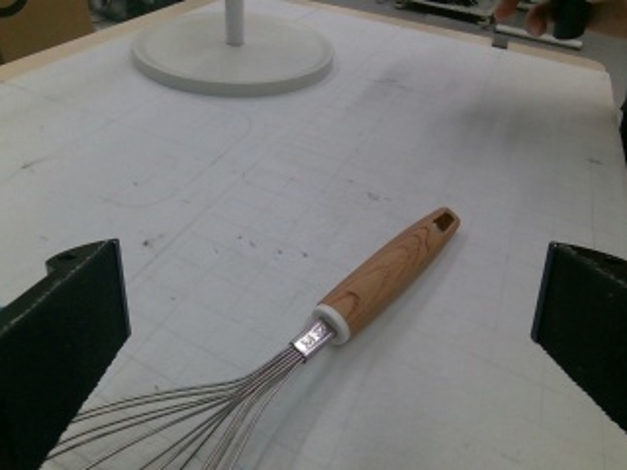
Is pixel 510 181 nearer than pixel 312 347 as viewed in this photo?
No

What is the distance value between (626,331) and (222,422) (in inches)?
5.61

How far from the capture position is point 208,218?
25.6 cm

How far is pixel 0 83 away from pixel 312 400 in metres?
0.384

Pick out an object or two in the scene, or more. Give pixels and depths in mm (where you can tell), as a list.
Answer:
- wires [189,416]
- handle [386,275]: 212 mm

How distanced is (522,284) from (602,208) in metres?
0.120

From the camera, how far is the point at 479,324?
22.1 centimetres

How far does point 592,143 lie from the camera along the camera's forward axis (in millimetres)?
384

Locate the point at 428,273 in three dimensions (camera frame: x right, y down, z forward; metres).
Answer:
(0.064, 0.022, 0.243)

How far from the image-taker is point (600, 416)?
191 mm

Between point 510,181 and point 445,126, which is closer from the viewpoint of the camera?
point 510,181

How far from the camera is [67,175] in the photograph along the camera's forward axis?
272mm

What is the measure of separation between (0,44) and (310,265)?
5.313 ft

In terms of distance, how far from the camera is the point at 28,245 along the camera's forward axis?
0.223m

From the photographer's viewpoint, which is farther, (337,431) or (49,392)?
(337,431)

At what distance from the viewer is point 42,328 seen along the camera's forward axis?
2.46 inches

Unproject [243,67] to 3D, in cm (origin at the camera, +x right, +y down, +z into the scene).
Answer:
(-6.6, -15.8, 39.8)

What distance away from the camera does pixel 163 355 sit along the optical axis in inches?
7.33
